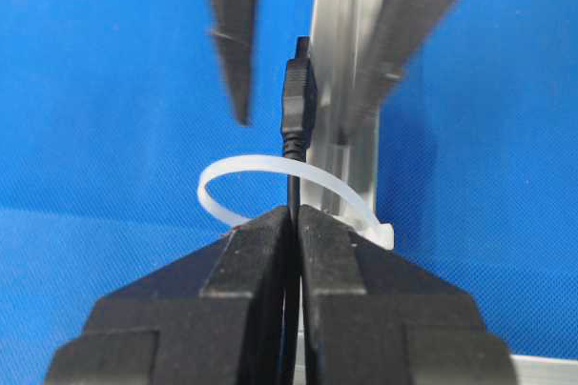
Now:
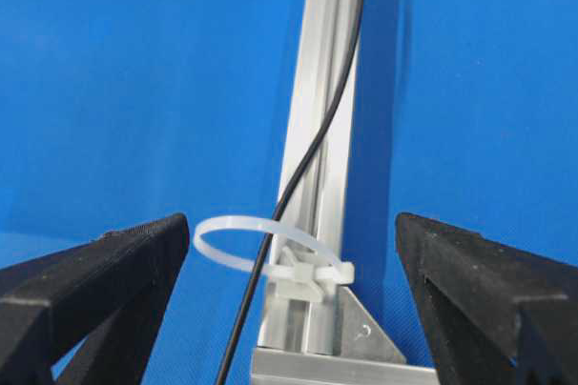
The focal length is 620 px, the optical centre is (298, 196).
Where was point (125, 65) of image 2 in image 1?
[115, 19]
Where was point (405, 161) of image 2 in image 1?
[441, 119]
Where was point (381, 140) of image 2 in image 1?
[411, 96]
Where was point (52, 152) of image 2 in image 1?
[31, 115]
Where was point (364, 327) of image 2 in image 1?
hidden
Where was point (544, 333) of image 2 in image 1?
on the gripper
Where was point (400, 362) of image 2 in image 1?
hidden
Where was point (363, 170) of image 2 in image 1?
[393, 129]
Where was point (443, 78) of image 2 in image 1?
[479, 29]
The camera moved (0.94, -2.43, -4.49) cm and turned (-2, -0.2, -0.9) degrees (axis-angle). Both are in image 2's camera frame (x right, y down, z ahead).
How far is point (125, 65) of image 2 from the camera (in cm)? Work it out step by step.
Same point in image 1: (115, 19)
Lens distortion: small
With the camera's turn undone = (115, 19) rotated by (2, 0.2, 0.9) degrees = (118, -7)
Shift in y = -7 - 65 = -72 px
Pixels from centre = -7 - 196 = -203 px
Depth = (focal length * move down - pixels from centre * move ahead) / shift = (620 * (-2.43) - (-203) * (-4.49)) / (-72) = (-1506.6 - 911.47) / (-72) = -2418.07 / (-72) = 33.6 cm
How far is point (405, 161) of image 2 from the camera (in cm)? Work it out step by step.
Same point in image 1: (441, 119)
Lens distortion: small
With the camera's turn undone = (441, 119) rotated by (2, 0.2, 0.9) degrees = (445, 99)
Shift in y = 99 - 161 = -62 px
Pixels from centre = 99 - 196 = -97 px
Depth = (focal length * move down - pixels from centre * move ahead) / shift = (620 * (-2.43) - (-97) * (-4.49)) / (-62) = (-1506.6 - 435.53) / (-62) = -1942.13 / (-62) = 31.3 cm
